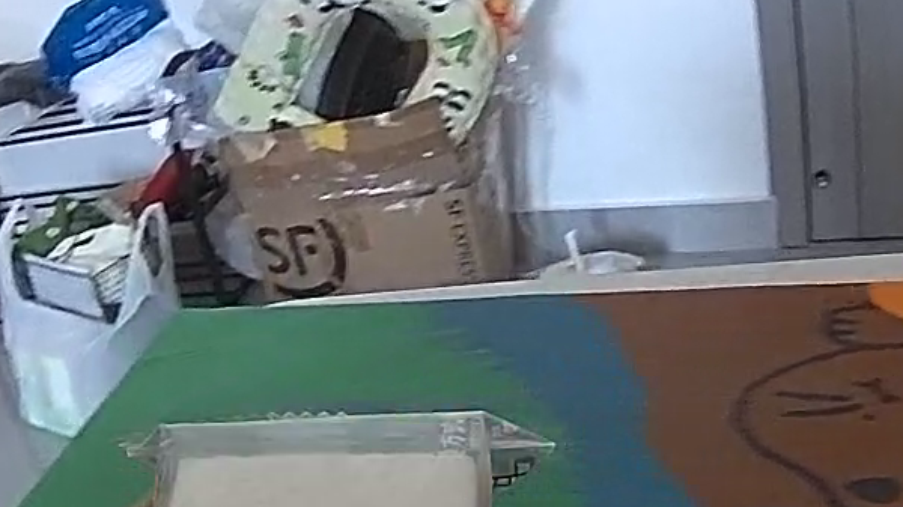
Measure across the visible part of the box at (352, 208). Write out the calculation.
True size ~ 40.7 cm
Edge pixels: (241, 227), (492, 185)
Apparent size = sqrt((492 - 241)**2 + (227 - 185)**2) = 254 px
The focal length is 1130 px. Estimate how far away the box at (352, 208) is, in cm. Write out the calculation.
Distance from the camera = focal length * true size / apparent size = 1130 * 40.7 / 254 = 181.1 cm
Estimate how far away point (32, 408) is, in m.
1.943
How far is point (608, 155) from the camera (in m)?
1.889
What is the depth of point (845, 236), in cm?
183.0
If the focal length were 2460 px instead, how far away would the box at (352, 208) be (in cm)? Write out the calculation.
Distance from the camera = focal length * true size / apparent size = 2460 * 40.7 / 254 = 394.2 cm
